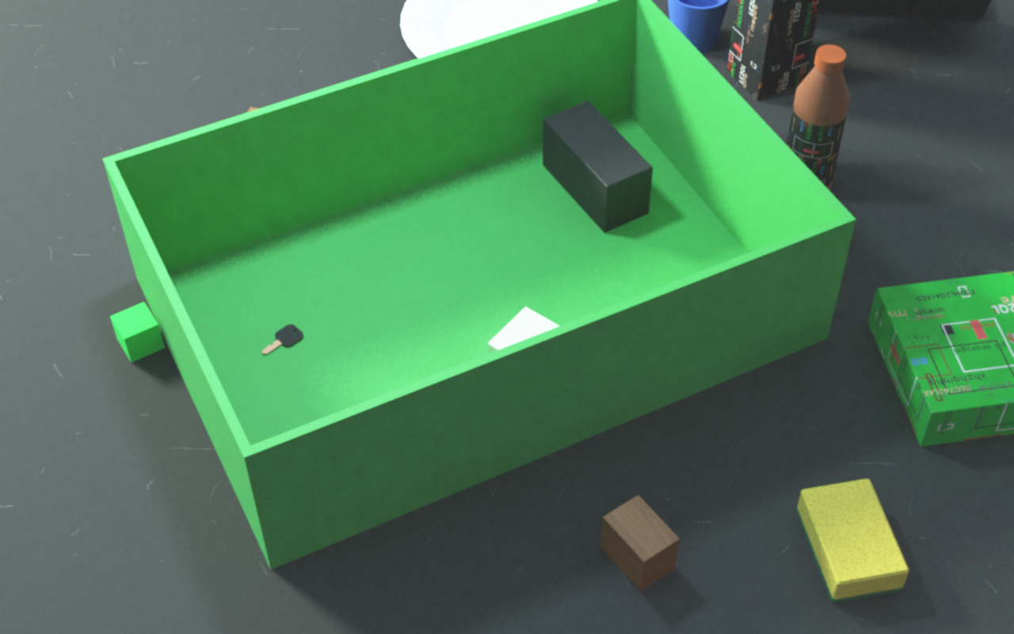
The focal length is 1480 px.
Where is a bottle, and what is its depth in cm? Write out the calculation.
Pixel: (821, 114)
Edges: (793, 109), (844, 120)
Size in pixels = sqrt((844 - 793)^2 + (120 - 109)^2) = 52 px
Actual size: about 5.5 cm
Distance from the camera = focal length * actual size / size in pixels = 1480 * 5.5 / 52 = 156.5 cm
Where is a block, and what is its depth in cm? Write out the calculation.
Pixel: (137, 332)
Edges: (128, 309), (147, 354)
Size in pixels = sqrt((147 - 128)^2 + (354 - 309)^2) = 49 px
Actual size: about 4.9 cm
Distance from the camera = focal length * actual size / size in pixels = 1480 * 4.9 / 49 = 148.0 cm
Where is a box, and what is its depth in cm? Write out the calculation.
Pixel: (596, 166)
Edges: (551, 115), (642, 215)
Size in pixels = sqrt((642 - 551)^2 + (215 - 115)^2) = 135 px
Actual size: about 14.8 cm
Distance from the camera = focal length * actual size / size in pixels = 1480 * 14.8 / 135 = 162.3 cm
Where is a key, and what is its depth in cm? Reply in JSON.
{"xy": [285, 338], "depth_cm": 149.7}
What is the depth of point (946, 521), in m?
1.354
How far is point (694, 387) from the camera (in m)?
1.446
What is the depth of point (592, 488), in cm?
138.0
